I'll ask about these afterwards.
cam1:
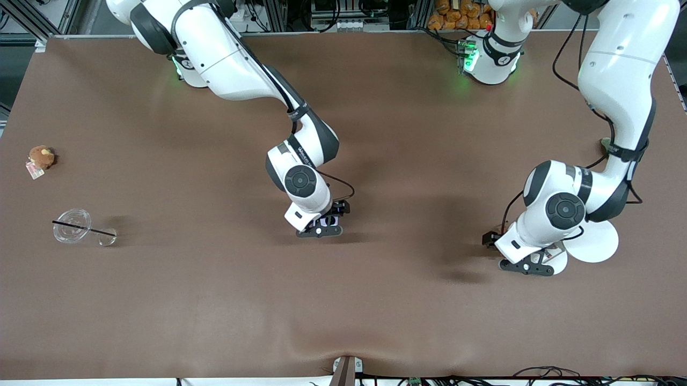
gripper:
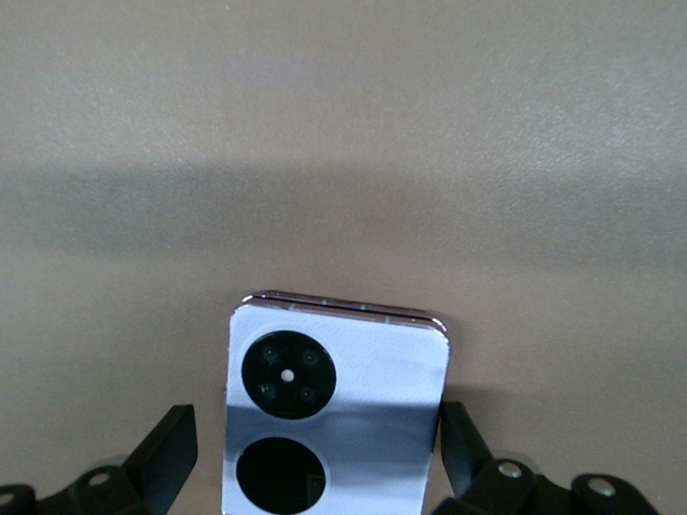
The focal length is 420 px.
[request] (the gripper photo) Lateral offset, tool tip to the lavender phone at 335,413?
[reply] 7mm to the right
